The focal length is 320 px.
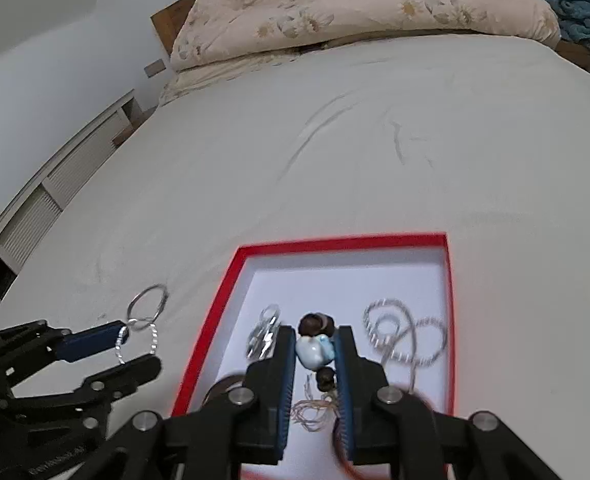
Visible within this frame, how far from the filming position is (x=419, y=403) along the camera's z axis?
6.9 cm

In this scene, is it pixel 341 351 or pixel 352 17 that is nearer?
pixel 341 351

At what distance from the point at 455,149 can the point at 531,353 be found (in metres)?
0.29

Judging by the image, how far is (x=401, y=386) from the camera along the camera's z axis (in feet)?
0.65

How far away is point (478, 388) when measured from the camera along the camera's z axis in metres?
0.17

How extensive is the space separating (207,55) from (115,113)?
36.89 inches

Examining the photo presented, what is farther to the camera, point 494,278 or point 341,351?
point 494,278

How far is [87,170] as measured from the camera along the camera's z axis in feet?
4.96

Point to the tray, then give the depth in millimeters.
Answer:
(212, 317), 272 millimeters

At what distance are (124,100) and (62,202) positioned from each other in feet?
2.65

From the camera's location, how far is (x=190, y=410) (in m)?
0.23

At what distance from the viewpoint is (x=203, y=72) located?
4.031 feet

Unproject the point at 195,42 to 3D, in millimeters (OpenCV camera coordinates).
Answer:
(-456, -882, 1163)

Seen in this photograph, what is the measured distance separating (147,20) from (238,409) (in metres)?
2.08

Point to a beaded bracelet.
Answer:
[312, 351]

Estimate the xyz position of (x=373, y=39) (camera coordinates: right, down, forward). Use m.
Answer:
(0.269, -0.737, 0.958)

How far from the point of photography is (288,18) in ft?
3.21

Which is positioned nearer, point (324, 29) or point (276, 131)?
point (276, 131)

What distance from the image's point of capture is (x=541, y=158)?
0.30 metres
